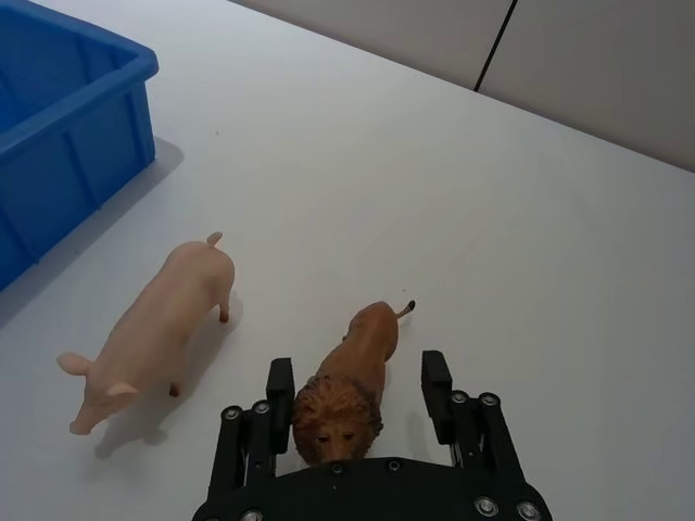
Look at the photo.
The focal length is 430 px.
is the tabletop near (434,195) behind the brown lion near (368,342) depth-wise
Yes
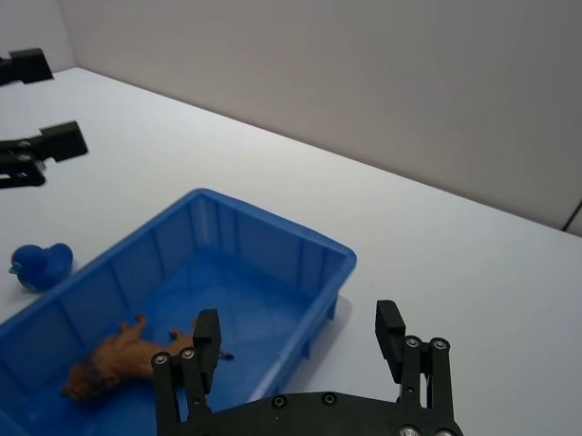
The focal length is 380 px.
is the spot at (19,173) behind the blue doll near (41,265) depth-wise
No
